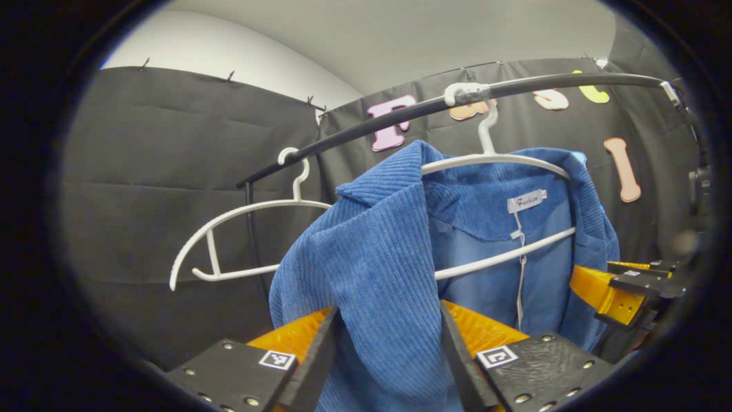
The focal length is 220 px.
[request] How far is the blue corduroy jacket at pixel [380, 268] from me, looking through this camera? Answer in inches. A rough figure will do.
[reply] The camera is 4 in from the blue corduroy jacket at pixel [380, 268].
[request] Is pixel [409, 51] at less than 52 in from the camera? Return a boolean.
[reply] False
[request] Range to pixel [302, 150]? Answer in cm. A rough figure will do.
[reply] The camera is 32 cm from pixel [302, 150].
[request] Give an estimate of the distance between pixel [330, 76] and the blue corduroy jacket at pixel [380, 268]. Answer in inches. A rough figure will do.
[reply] 117 in or so.
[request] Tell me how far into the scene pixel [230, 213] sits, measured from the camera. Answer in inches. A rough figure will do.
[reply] It's about 10 in away.
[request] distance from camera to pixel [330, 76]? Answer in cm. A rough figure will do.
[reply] It's roughly 234 cm from the lens.
